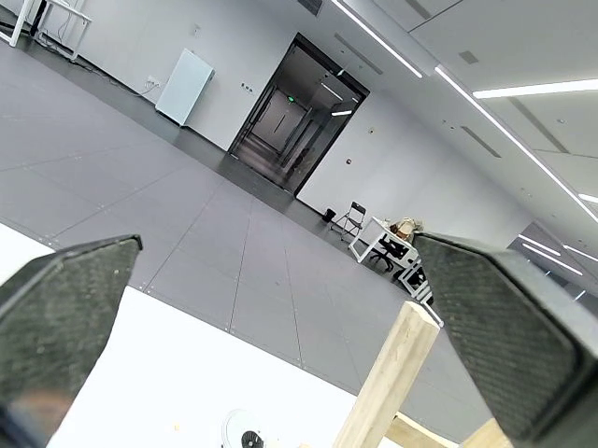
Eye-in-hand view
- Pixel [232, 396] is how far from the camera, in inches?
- It's about 13.7 inches away.
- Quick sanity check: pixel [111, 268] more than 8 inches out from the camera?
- No
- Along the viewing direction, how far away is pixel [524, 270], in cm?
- 6.1 centimetres from the camera.
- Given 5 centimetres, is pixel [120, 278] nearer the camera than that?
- No
